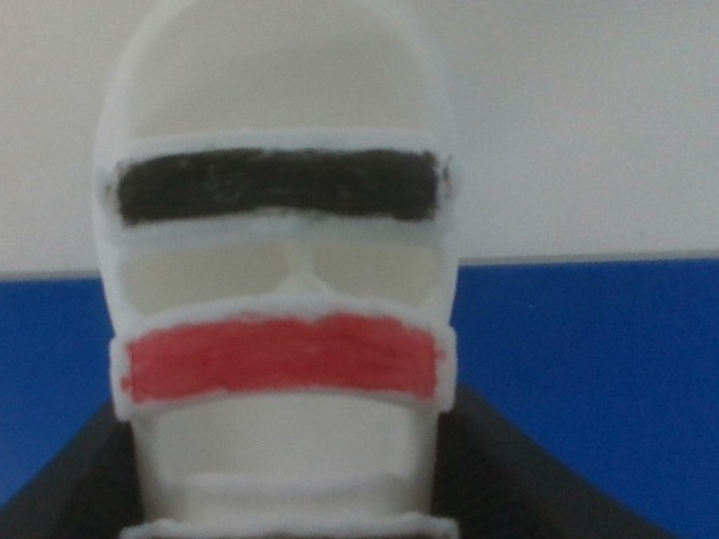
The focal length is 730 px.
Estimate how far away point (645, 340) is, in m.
0.160
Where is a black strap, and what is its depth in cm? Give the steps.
Pixel: (279, 184)
Edge pixels: (116, 189), (438, 182)
Span in the image = √((438 − 116)² + (189 − 182)²) = 322 px
True span ≈ 3.7 cm
Distance = focal length × true span ÷ span in the image = 730 × 3.7 ÷ 322 = 8.4 cm
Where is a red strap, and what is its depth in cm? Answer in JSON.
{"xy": [283, 361], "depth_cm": 8.1}
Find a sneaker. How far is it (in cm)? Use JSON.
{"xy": [274, 280], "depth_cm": 8.5}
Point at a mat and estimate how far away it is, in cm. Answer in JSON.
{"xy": [607, 375], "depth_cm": 16.2}
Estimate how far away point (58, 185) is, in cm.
16.1
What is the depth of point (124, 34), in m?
0.154
